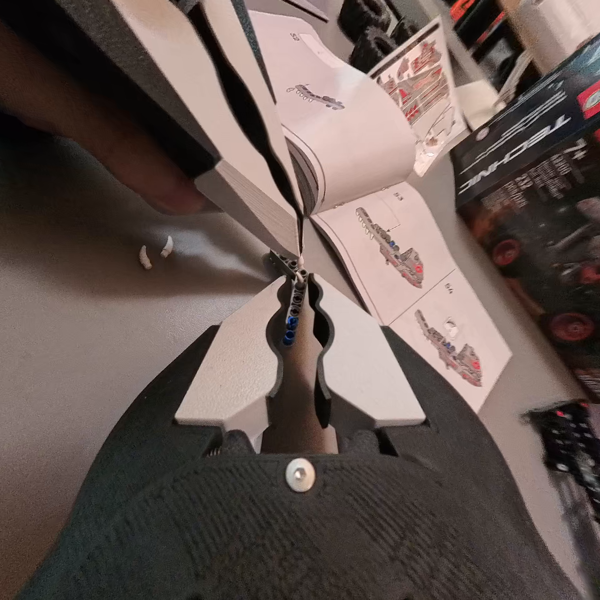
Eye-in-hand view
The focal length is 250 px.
Is the grey holed beam at <294, 303> set back farther from the camera than the point at <367, 89>?
A. Yes B. No
-> B. No
Q: distance between the grey holed beam at <294, 303> and the point at <367, 89>?
A. 205 mm B. 95 mm
-> A. 205 mm
Can you tell if the point at <29, 414> is more than 72 mm away from the camera?
A. Yes B. No
-> A. Yes
How far away does the point at <557, 283> sit from the point where this was shot?
A. 102 mm B. 243 mm C. 374 mm D. 157 mm
-> B. 243 mm
